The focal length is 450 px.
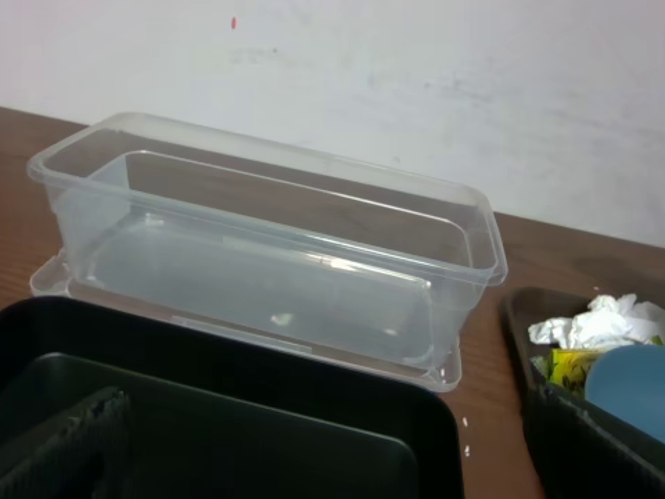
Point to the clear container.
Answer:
[269,250]

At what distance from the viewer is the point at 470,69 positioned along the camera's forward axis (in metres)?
0.532

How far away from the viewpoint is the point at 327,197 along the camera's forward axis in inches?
15.58

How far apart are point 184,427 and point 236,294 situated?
0.096 m

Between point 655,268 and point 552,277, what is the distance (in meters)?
0.177

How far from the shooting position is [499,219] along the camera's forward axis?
1.969 ft

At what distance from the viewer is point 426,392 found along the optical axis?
0.262 meters

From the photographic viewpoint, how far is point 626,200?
0.591 meters

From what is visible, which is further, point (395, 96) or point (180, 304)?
point (395, 96)

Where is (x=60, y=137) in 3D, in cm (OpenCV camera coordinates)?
(-35.2, -14.4, 57.3)

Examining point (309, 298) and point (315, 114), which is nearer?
point (309, 298)

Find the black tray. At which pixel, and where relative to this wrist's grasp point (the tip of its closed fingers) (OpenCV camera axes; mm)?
(227, 417), offset (-62, 69, 178)

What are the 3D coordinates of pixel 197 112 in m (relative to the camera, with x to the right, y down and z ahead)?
(-0.179, -0.181, 0.594)

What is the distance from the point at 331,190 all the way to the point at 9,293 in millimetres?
263

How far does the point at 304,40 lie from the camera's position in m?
0.535

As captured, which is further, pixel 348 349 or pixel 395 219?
pixel 395 219

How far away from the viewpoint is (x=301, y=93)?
22.30 inches

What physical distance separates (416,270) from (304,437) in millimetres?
122

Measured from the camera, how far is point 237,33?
1.766 ft
